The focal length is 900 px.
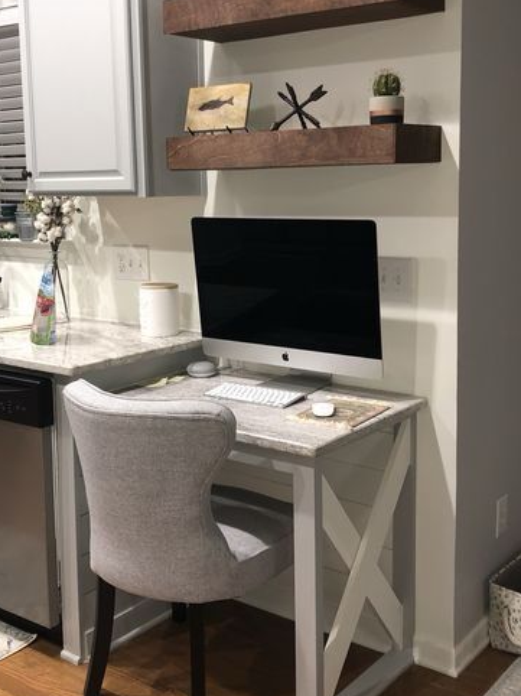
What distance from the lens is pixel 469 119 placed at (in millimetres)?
2459

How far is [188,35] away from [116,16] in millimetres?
244

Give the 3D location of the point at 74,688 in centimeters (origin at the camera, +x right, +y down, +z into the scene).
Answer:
(-53, 96, 260)

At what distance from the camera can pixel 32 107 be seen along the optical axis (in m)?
3.00

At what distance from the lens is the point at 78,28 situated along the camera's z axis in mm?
2820

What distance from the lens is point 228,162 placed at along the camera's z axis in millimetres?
2627

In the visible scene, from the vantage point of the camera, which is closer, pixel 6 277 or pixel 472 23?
pixel 472 23

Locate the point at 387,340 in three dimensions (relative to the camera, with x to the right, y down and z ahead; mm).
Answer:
(374, -25, 2680)

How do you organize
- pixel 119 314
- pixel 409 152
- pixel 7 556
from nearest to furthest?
pixel 409 152
pixel 7 556
pixel 119 314

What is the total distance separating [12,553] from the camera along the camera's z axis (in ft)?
9.15

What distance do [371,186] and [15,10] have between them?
1.72 m

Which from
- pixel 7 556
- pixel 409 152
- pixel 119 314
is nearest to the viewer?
pixel 409 152

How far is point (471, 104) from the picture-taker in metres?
2.46

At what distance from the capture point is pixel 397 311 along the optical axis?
104 inches

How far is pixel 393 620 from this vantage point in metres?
2.66

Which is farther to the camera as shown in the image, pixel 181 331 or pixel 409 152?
pixel 181 331

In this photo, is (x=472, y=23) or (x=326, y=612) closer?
(x=472, y=23)

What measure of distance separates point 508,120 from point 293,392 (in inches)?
40.2

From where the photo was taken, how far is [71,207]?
329 centimetres

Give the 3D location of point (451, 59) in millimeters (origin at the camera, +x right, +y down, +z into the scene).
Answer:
(513, -775, 2414)

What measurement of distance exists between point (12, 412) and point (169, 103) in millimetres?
1078

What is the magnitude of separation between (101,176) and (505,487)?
163 cm

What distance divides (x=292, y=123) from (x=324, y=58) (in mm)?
214
